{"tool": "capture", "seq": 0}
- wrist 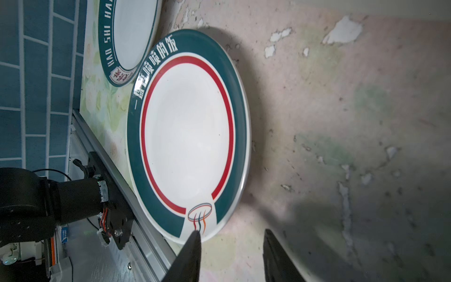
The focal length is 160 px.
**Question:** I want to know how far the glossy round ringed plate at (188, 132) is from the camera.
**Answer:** 6.3 inches

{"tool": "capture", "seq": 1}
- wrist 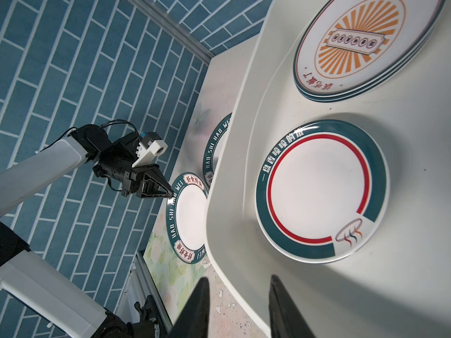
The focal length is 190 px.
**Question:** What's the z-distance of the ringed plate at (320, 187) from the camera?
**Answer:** 9.7 inches

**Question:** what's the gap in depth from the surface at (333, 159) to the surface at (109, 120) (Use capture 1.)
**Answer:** 14.6 inches

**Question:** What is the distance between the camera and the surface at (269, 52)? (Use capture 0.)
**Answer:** 4.3 inches

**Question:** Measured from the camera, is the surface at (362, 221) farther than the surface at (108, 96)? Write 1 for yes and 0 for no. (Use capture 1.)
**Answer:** 0

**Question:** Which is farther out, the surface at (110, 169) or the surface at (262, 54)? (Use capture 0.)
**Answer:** the surface at (110, 169)

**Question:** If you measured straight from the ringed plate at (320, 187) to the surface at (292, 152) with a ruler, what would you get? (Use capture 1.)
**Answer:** 2.7 inches

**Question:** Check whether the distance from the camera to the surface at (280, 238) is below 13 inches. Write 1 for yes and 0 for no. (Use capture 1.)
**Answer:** 1

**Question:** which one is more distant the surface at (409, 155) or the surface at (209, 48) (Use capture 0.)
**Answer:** the surface at (209, 48)

